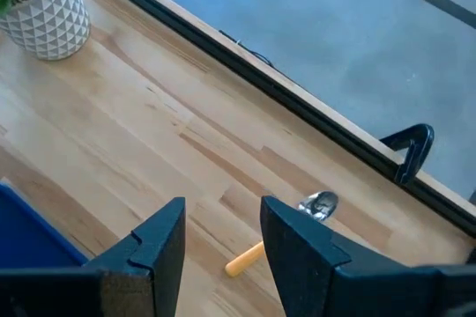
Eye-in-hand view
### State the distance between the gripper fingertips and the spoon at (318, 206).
~34.7 centimetres

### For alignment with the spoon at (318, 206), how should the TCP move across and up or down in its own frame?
16.2 centimetres to the right; 15.3 centimetres down

